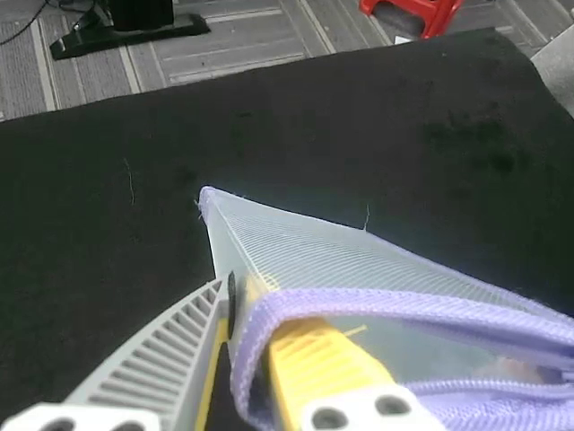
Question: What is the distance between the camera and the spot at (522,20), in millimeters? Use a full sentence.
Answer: From the lens, the spot at (522,20) is about 1589mm away.

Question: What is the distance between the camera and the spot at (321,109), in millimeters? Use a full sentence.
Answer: From the lens, the spot at (321,109) is about 358mm away.

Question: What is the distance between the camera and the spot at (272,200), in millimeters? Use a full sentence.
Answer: From the lens, the spot at (272,200) is about 313mm away.

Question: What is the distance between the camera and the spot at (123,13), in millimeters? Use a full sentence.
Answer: From the lens, the spot at (123,13) is about 1139mm away.

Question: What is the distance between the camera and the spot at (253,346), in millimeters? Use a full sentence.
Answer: From the lens, the spot at (253,346) is about 99mm away.

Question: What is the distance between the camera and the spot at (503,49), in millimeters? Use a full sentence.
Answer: From the lens, the spot at (503,49) is about 427mm away.

